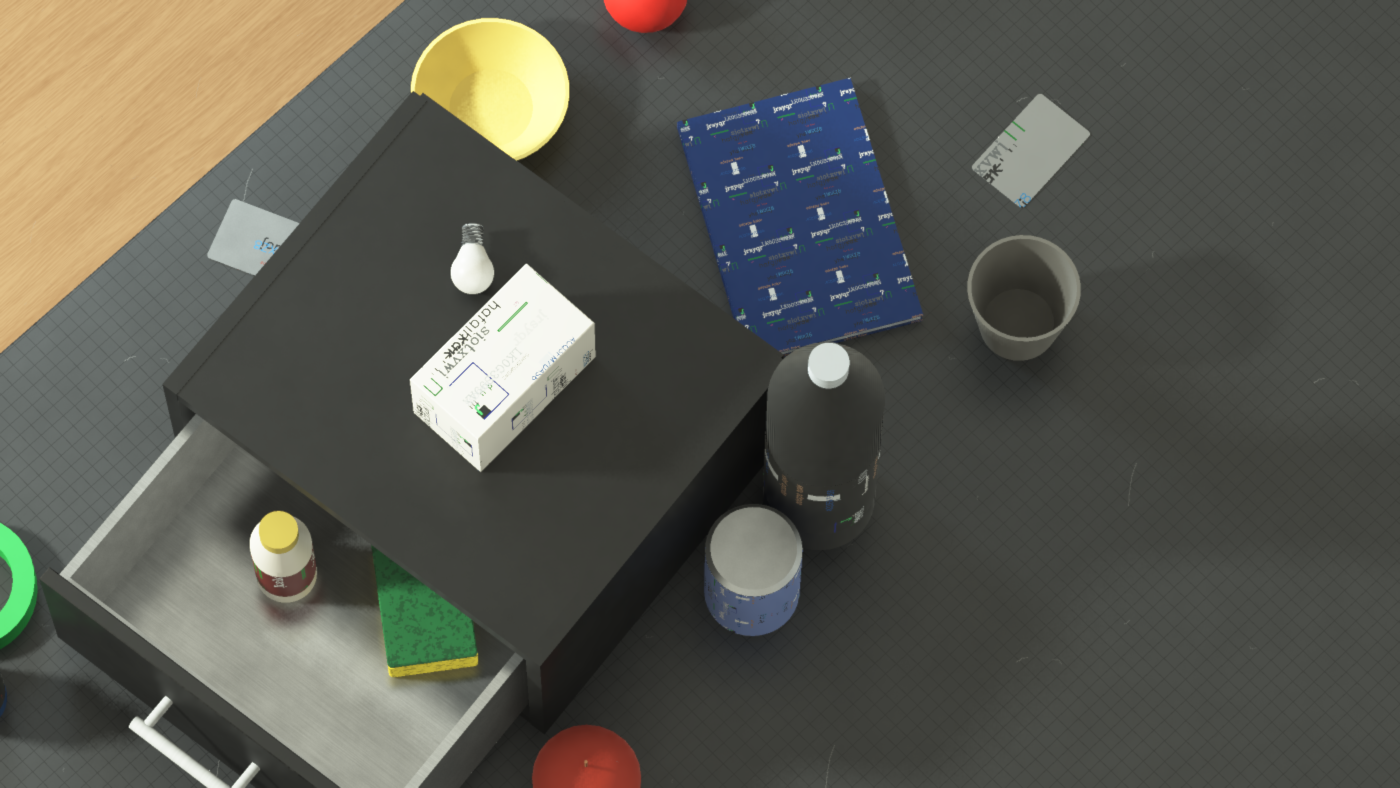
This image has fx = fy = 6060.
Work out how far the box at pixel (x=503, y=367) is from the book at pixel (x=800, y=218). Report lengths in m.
0.39
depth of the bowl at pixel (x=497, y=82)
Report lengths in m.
4.84
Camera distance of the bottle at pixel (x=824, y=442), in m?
4.49
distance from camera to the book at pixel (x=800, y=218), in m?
4.80
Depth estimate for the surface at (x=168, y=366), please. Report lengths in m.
4.77
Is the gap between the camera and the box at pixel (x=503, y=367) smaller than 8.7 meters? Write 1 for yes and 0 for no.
1
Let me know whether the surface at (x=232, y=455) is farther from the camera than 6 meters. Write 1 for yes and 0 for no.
0
